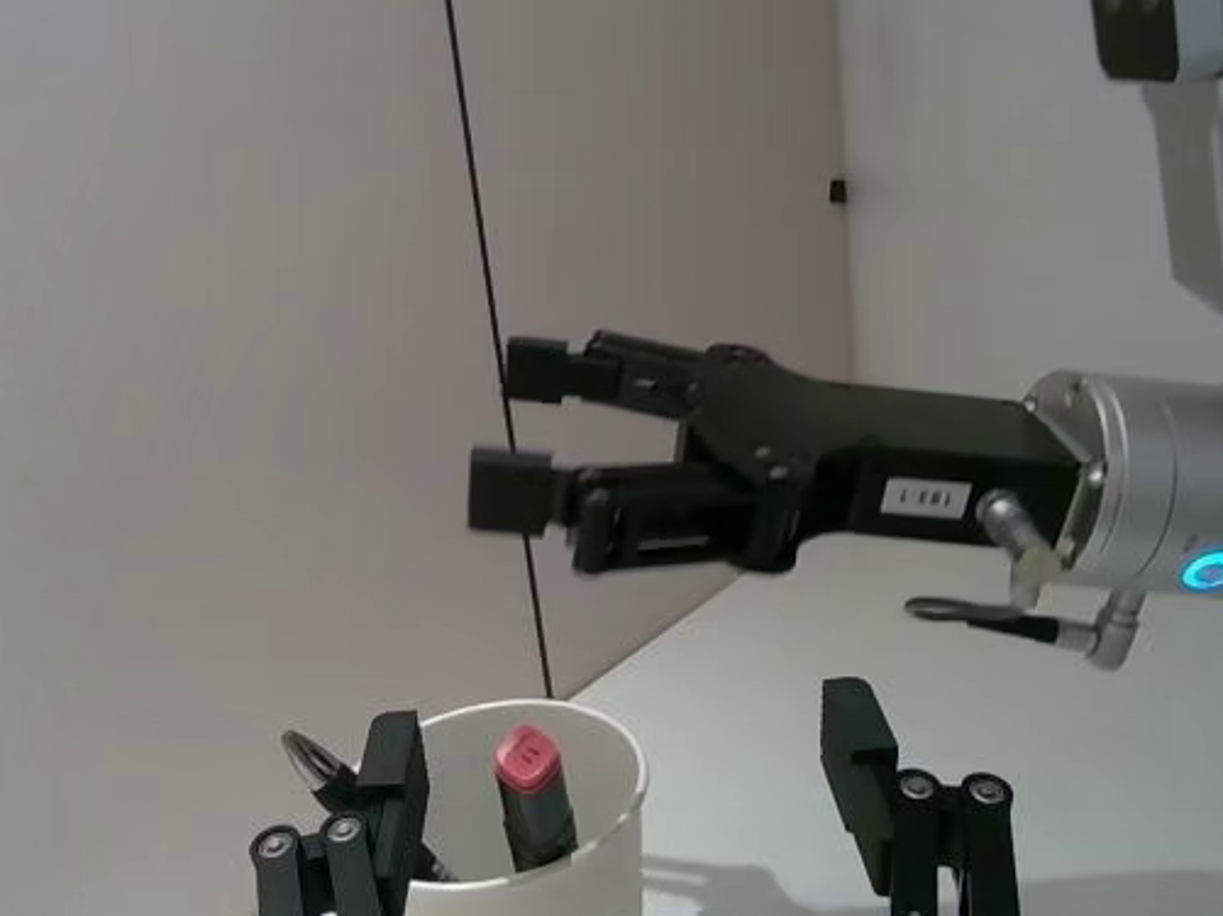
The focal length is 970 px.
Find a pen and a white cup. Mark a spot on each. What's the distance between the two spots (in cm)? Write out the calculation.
Pen: pixel (540, 819), depth ≈ 22.0 cm
White cup: pixel (491, 912), depth ≈ 22.9 cm
Offset in the image plane ≈ 2.9 cm
Depth offset = 22.9 − 22.0 = 0.9 cm
Distance = √(offset in the image plane² + depth offset²) = √(2.9² + 0.9²) = 3.0 cm
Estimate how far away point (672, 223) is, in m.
0.600
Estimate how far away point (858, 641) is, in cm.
56.8
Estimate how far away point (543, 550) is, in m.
0.516
